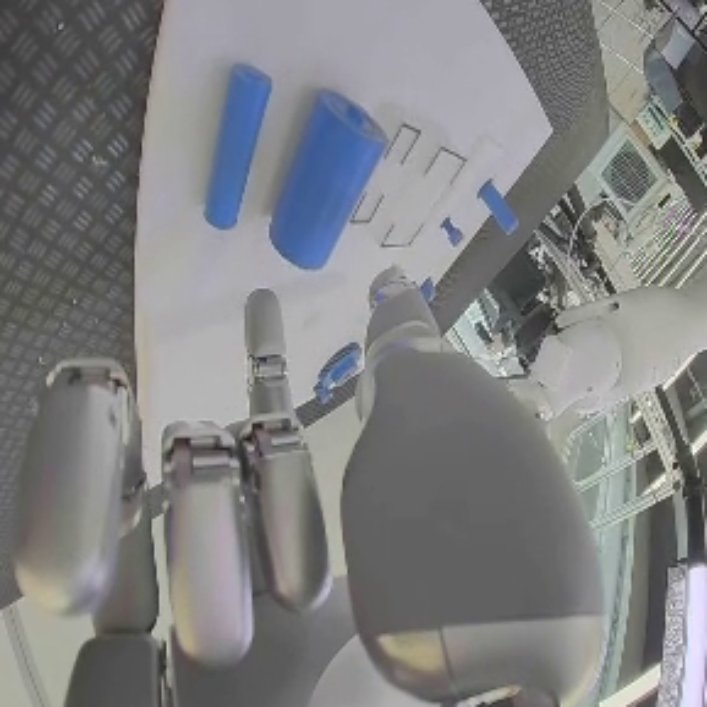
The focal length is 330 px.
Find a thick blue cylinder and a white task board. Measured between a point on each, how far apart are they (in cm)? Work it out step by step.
Thick blue cylinder: at (338, 148), depth ≈ 11.9 cm
White task board: at (397, 37), depth ≈ 11.5 cm
Difference across the image ≈ 5.6 cm
Depth difference = 11.9 - 11.5 = 0.4 cm
Total distance = √(difference across the image² + depth difference²) = √(5.6² + 0.4²) = 5.6 cm
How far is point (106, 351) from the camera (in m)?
0.150
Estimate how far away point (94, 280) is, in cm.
11.8
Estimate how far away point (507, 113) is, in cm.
21.1
